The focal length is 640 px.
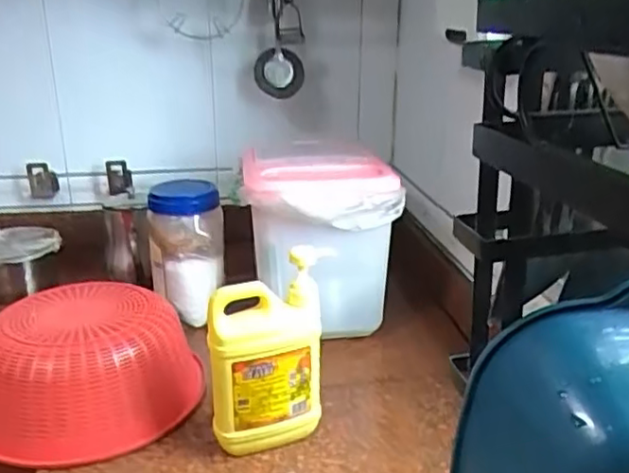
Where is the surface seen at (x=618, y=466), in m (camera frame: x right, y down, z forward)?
(0.138, 0.105, 0.290)

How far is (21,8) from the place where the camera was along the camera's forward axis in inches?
39.94

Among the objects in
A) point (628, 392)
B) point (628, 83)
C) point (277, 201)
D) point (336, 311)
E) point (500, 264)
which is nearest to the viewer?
point (628, 83)

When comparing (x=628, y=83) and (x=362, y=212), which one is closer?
(x=628, y=83)

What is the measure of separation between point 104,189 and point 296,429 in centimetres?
69.2

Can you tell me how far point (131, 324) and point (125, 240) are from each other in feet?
0.961

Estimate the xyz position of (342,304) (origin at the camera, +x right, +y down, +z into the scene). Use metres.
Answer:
(0.042, 0.100, 0.944)

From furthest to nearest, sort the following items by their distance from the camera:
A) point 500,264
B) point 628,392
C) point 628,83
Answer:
1. point 500,264
2. point 628,392
3. point 628,83

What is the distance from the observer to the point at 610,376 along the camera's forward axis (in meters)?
0.304

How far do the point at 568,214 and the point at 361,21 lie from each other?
26.43 inches

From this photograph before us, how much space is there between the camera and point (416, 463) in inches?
28.43

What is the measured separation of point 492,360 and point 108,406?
518mm

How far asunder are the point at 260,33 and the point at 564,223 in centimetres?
81.1

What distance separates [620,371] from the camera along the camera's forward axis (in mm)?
305

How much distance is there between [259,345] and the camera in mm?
687

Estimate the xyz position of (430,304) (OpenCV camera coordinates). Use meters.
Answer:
(0.203, 0.118, 1.118)

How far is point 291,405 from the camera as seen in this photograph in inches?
28.62

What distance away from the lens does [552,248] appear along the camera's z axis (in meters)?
0.326

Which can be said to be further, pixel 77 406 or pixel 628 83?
pixel 77 406

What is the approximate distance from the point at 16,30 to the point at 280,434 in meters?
0.772

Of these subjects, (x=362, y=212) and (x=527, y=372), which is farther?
(x=362, y=212)

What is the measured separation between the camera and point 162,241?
938 mm

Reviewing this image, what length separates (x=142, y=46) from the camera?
1158 mm
